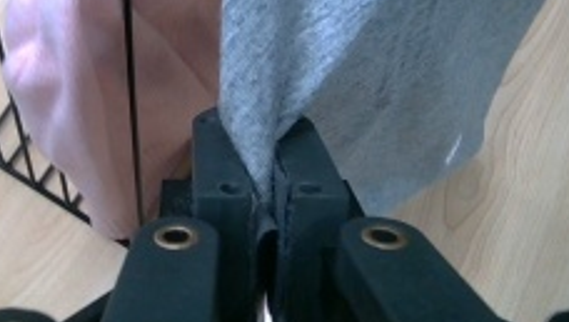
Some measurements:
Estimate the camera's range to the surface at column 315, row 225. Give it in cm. 8.3 centimeters from the camera.
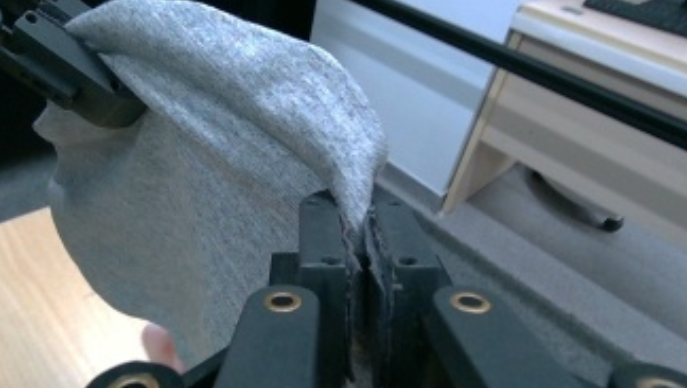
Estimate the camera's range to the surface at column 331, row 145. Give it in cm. 9.8 centimeters from the camera.
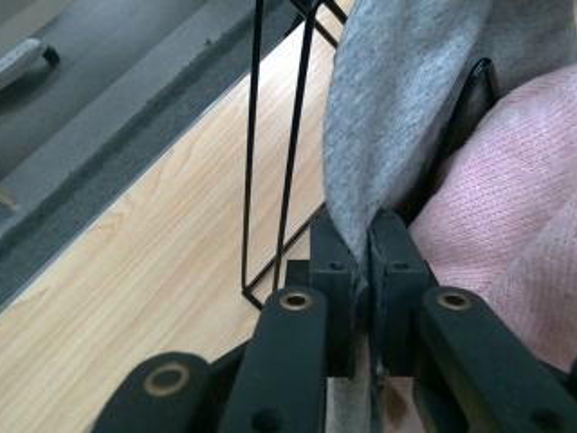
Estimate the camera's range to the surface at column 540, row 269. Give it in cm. 8.7 centimeters from the camera.
